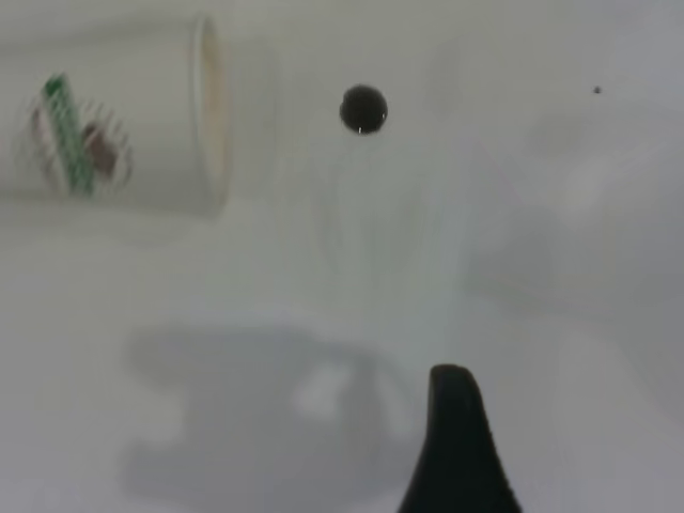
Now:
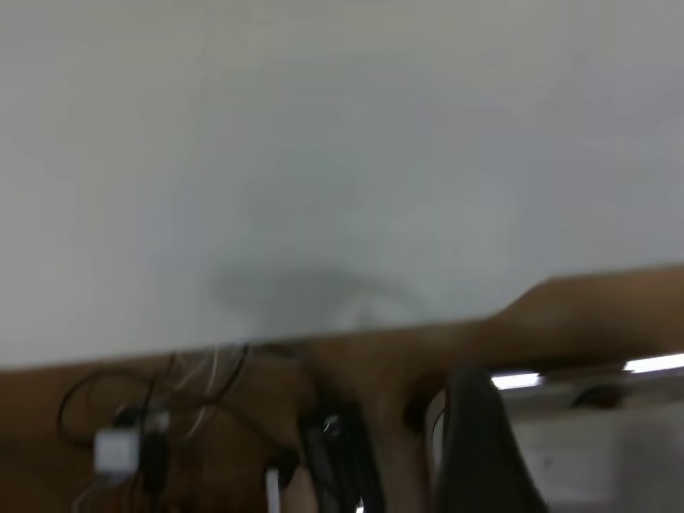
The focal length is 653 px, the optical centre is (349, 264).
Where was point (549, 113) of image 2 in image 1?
[358, 456]
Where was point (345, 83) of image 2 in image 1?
out of view
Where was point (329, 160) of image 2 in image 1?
out of view
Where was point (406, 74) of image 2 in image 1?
[147, 484]
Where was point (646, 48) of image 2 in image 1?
[441, 326]
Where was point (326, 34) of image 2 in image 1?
[11, 477]
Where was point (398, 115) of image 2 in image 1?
out of view
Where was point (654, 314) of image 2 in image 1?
out of view
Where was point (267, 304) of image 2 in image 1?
out of view
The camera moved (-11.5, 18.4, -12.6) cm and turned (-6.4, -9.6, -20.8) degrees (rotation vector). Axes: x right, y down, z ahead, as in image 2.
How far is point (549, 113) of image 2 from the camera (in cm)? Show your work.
In image 1: (358, 456)
Lens distortion: small
With the camera's turn undone = (358, 456) rotated by (6.4, 9.6, 20.8) degrees = (410, 392)
Shift in y = 392 - 113 = 279 px
Pixels from centre = 392 - 264 = 128 px
Depth = (focal length * move down - pixels from centre * move ahead) / shift = (653 * 18.4 - 128 * (-12.6)) / 279 = (12015.2 - (-1612.8)) / 279 = 13628 / 279 = 48.8 cm
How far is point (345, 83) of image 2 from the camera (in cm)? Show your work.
In image 1: out of view, so can't triangulate
Depth ~ 49.0 cm
